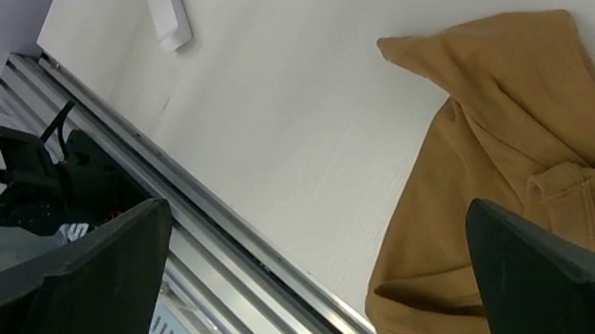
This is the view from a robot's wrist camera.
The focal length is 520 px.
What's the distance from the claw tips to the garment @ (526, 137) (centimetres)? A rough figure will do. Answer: 22 centimetres in a straight line.
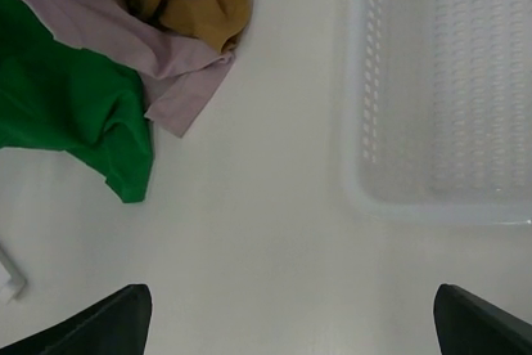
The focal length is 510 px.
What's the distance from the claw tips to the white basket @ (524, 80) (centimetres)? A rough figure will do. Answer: 36 centimetres in a straight line.
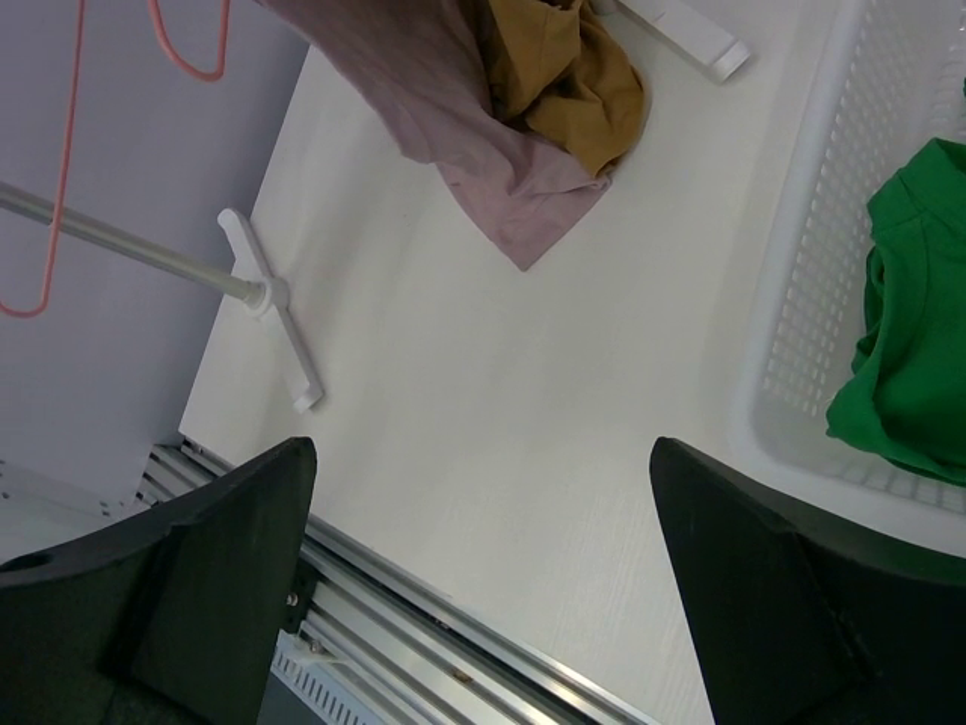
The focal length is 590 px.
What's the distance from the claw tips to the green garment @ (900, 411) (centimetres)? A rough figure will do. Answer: 26 centimetres in a straight line.
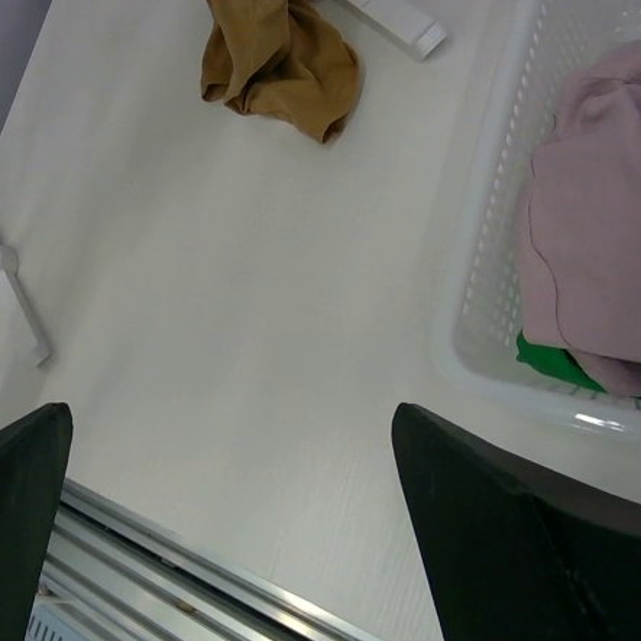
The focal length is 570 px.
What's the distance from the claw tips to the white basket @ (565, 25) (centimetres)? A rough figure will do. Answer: 40 centimetres in a straight line.
